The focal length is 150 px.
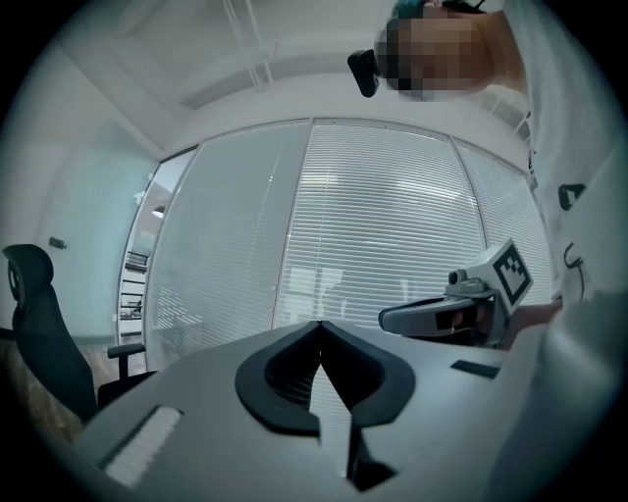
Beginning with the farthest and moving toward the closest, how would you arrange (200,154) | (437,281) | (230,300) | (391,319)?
(200,154), (230,300), (437,281), (391,319)

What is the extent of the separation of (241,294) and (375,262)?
25.63 inches

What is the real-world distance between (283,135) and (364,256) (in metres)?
1.012

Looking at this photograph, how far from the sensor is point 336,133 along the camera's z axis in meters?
0.844

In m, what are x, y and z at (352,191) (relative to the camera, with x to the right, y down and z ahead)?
(0.192, -0.303, 0.724)

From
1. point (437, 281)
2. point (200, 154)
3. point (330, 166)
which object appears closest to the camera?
point (437, 281)

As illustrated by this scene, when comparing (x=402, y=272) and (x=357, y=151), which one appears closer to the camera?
(x=402, y=272)

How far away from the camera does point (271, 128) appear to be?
954mm

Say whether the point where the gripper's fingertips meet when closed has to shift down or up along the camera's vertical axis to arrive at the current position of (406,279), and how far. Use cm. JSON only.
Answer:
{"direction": "down", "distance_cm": 8.0}

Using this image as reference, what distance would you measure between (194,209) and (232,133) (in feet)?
2.589

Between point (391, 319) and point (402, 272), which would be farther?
point (402, 272)

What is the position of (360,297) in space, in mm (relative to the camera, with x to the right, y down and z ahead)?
(193, 205, 603)

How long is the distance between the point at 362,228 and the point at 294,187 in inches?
16.84

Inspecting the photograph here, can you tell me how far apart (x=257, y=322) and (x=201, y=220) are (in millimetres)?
741

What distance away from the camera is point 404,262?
610mm

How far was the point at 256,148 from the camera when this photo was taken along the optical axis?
2.986 feet

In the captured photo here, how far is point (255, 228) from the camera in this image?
2.447ft

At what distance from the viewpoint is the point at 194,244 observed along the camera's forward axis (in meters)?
0.782

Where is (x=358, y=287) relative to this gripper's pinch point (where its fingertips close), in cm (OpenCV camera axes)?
(17.8, 11.0, 50.5)

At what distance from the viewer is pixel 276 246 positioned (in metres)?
0.705

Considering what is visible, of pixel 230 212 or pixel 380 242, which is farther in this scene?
pixel 230 212

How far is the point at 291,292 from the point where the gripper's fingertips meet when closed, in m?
0.563

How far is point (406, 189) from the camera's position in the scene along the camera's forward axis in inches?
27.04

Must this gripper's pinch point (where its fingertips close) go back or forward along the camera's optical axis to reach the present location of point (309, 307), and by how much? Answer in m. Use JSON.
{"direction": "forward", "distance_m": 0.510}

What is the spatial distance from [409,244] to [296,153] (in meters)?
0.844

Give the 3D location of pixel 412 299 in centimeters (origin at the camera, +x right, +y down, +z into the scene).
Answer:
(42.7, 21.9, 56.7)

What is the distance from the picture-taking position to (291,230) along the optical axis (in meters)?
0.715
